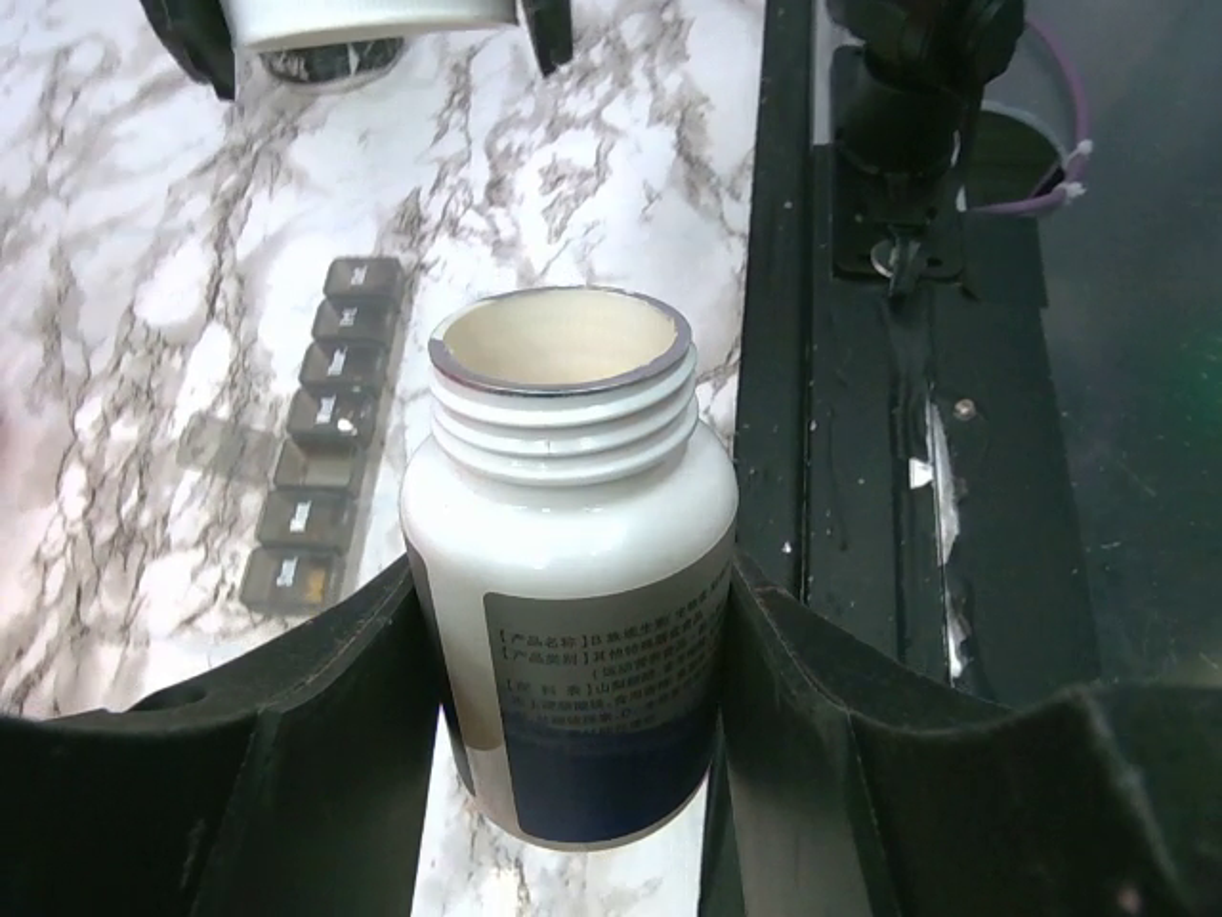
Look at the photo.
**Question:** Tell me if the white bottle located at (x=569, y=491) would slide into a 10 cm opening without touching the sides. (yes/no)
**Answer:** Yes.

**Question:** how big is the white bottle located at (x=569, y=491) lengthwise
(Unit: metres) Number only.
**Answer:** 0.090

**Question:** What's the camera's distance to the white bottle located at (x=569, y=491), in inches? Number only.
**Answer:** 3.7

